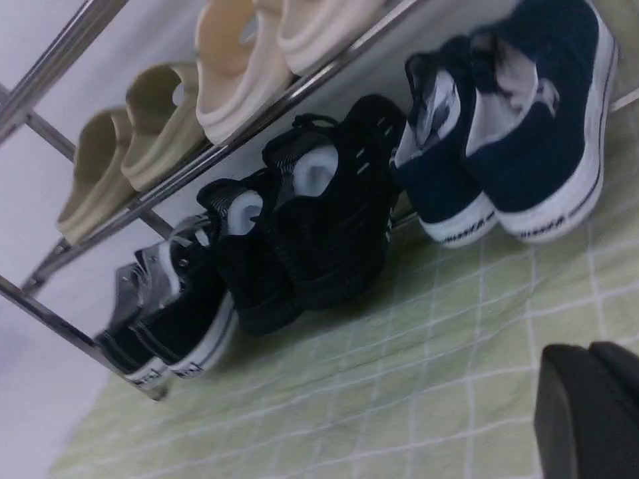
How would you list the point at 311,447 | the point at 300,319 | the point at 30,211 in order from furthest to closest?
the point at 30,211
the point at 300,319
the point at 311,447

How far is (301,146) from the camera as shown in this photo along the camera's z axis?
638 mm

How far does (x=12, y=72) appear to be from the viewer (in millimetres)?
880

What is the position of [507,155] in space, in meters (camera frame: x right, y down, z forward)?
(0.117, -0.053, 0.376)

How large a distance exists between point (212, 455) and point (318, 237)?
0.245 metres

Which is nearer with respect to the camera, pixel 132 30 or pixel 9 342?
pixel 132 30

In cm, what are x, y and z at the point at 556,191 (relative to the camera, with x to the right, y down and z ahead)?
(14.9, -3.0, 37.7)

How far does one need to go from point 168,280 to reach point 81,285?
0.486m

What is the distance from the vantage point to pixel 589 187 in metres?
0.377

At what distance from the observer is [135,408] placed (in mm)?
837

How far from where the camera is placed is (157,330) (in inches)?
25.02

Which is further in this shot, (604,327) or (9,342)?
(9,342)

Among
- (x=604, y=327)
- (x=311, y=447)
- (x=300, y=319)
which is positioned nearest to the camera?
(x=604, y=327)

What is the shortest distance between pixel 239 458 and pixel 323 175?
289 millimetres

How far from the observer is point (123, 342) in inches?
26.92

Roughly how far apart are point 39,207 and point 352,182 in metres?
0.722

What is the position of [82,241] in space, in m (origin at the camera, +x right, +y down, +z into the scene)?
(-0.290, 0.002, 0.747)

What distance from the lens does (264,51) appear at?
51.7 centimetres

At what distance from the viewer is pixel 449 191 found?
1.456 feet

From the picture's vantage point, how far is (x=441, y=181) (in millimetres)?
442

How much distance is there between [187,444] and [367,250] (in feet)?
0.977

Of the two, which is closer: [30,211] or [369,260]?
[369,260]

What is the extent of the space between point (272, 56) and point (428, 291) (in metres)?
0.242
